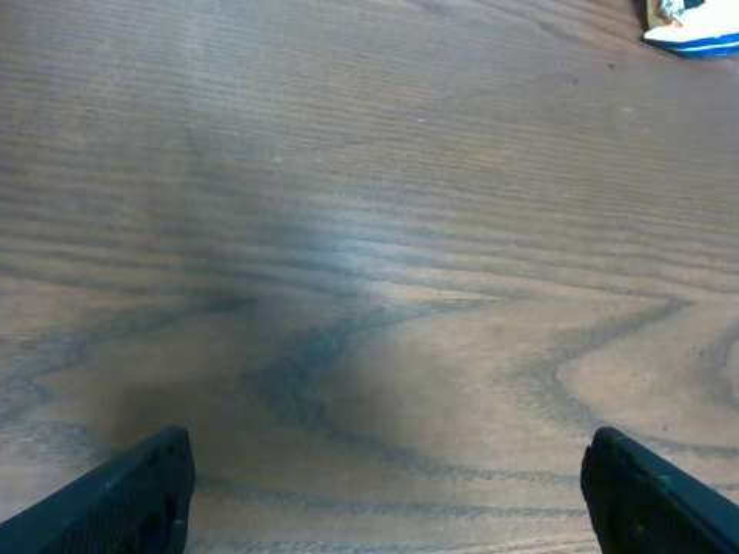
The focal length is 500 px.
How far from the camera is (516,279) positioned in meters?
0.23

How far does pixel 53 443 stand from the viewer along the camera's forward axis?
162 mm

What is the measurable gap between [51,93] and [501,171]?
0.21m

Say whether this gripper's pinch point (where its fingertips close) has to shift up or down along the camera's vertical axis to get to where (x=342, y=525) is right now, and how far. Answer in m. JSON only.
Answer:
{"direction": "down", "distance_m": 0.053}

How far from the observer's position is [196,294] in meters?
0.19

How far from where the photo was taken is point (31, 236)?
0.605 ft

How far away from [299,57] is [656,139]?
0.719 feet

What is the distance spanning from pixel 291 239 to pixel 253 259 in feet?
0.06

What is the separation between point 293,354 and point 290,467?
0.133ft

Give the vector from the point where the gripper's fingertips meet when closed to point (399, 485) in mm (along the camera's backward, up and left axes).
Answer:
(-89, -43, -9)

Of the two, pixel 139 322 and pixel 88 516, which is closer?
pixel 88 516

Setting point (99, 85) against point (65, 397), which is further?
point (99, 85)

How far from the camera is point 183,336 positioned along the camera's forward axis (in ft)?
0.61

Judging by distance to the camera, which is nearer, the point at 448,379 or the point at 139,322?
the point at 139,322

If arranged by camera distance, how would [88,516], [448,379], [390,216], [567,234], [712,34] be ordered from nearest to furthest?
1. [88,516]
2. [448,379]
3. [390,216]
4. [567,234]
5. [712,34]

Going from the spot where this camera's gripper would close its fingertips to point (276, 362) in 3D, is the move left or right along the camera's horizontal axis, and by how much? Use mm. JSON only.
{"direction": "left", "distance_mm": 37}

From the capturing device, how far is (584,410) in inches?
8.48

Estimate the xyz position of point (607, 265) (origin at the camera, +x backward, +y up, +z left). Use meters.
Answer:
(-0.251, 0.006, -0.122)

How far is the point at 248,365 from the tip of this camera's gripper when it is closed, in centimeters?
10.3

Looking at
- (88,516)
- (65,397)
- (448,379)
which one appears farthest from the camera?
(448,379)

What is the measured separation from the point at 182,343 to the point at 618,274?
0.21m

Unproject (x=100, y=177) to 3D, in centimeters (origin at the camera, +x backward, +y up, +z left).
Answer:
(-20.0, 3.9, 10.6)

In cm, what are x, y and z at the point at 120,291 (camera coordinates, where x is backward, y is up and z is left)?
(-18.5, -0.5, 9.1)

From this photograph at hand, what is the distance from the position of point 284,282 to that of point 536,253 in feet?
0.41

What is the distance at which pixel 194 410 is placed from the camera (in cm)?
17.6

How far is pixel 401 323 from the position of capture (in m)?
0.21

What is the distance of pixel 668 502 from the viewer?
0.07 metres
